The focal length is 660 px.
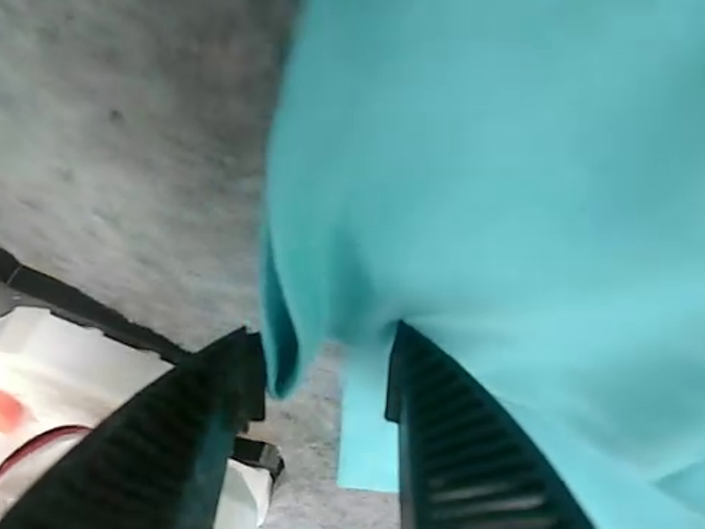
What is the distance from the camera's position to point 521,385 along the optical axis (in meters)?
0.13

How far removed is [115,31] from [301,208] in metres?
0.04

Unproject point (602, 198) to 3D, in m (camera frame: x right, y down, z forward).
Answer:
(0.037, -0.010, 0.101)

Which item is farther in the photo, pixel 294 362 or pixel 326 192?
pixel 294 362

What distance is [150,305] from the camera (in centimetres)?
15.4

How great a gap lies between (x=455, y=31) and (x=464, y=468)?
0.192ft

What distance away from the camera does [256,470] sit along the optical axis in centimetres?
20.3

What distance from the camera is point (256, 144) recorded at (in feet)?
0.36

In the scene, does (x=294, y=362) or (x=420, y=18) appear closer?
(x=420, y=18)

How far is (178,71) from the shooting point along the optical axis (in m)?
0.10

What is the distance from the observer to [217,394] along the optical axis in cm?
11.0

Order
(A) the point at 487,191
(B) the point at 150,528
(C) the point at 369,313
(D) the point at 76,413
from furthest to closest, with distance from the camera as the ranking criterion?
(D) the point at 76,413, (C) the point at 369,313, (A) the point at 487,191, (B) the point at 150,528

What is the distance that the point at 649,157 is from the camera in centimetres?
9.4

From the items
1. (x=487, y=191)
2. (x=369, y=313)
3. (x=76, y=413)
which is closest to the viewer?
(x=487, y=191)

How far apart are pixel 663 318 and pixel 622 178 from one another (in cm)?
3.0

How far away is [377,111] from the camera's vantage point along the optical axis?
0.10 meters

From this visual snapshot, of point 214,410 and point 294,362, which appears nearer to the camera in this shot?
point 214,410

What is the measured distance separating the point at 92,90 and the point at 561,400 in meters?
0.10

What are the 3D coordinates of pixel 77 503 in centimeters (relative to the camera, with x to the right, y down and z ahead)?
(-3.6, 3.2, 8.5)

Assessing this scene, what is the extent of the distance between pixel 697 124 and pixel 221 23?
6.5cm

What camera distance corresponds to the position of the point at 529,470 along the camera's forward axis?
9.1 centimetres

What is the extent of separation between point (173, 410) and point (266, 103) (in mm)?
51

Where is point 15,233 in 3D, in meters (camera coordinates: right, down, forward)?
(-0.076, -0.007, 0.145)
